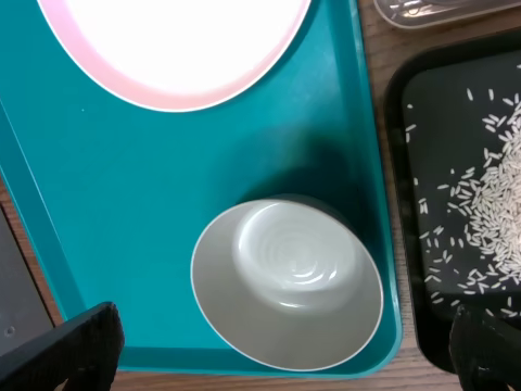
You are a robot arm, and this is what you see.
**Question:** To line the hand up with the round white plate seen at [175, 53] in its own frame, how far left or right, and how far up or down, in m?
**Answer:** left by 0.072 m, up by 0.060 m

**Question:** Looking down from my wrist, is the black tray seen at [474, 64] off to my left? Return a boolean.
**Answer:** false

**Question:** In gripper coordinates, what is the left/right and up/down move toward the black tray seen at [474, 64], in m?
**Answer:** right by 0.103 m, up by 0.056 m

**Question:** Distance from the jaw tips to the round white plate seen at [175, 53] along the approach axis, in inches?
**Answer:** 6.8 in

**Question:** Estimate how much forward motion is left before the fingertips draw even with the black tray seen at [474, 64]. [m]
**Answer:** 0.131 m

